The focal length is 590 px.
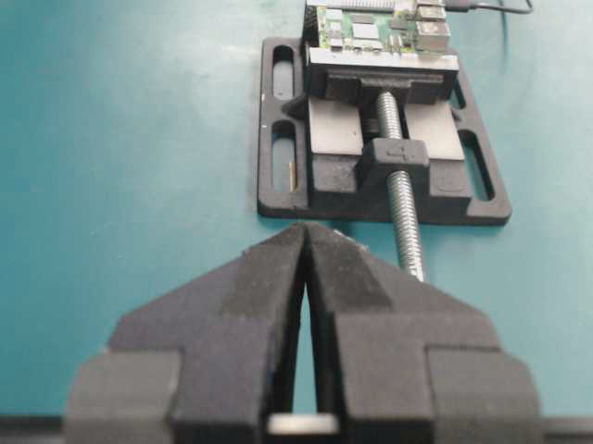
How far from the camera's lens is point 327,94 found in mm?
407

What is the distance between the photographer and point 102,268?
0.338m

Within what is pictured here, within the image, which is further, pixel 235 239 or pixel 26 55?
pixel 26 55

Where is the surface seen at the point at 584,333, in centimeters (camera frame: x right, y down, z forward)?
(17.1, 6.6, 33.6)

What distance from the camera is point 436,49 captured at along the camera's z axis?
0.409m

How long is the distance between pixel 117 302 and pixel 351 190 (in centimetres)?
15.1

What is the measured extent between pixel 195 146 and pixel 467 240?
0.194 m

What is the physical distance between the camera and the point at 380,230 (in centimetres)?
37.4

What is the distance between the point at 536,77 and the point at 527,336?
0.267 metres

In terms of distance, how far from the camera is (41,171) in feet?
1.259

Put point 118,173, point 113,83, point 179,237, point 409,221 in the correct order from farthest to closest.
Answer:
point 113,83 > point 118,173 > point 179,237 > point 409,221

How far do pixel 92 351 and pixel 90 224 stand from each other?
8.7 centimetres

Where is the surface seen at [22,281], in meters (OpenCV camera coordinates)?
(-0.147, 0.035, 0.328)

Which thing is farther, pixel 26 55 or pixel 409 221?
pixel 26 55

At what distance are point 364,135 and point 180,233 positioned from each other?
150mm

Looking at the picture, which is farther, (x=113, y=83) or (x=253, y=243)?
(x=113, y=83)

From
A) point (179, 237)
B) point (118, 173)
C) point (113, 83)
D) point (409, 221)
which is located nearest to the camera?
point (409, 221)

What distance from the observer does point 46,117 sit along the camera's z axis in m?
0.419

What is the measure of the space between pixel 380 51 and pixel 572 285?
198mm

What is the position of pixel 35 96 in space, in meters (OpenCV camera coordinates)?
(-0.185, -0.090, 0.433)

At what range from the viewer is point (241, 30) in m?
0.515

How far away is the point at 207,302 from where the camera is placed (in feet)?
0.299

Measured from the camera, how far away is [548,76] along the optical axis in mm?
506
